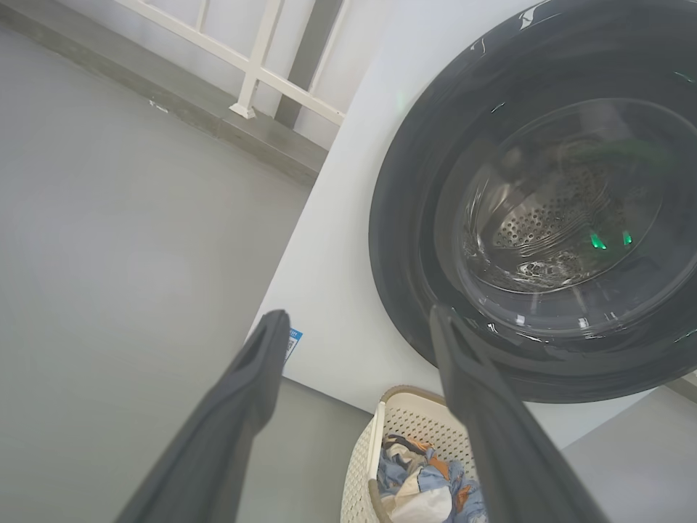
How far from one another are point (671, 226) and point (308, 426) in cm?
57.9

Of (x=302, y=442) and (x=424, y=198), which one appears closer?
(x=424, y=198)

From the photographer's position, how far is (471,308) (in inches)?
18.43

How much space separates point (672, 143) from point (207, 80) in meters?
1.403

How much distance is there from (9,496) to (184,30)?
129.4cm

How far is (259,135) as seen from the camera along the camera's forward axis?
4.075 ft

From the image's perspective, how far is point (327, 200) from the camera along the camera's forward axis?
16.73 inches

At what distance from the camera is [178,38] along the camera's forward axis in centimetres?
126.5

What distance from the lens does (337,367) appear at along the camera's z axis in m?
0.566

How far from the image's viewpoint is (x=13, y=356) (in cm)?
46.9

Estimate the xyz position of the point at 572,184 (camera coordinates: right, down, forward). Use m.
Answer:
(0.266, -0.091, 0.404)

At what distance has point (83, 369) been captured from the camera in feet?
1.626

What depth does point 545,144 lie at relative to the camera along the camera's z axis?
37.8 cm

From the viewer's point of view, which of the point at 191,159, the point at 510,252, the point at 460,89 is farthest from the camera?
the point at 191,159

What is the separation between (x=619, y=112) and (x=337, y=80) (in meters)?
1.095

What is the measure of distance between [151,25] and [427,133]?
53.69 inches

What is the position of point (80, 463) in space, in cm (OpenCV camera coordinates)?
(-31.5, 23.8, 41.2)

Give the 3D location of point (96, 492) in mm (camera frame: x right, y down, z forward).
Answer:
(-289, 264, 397)

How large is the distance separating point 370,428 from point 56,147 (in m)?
0.917

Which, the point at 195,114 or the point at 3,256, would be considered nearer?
the point at 3,256

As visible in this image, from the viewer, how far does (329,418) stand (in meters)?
0.601

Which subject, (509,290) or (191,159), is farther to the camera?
(191,159)

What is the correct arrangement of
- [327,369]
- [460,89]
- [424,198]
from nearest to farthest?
[460,89]
[424,198]
[327,369]
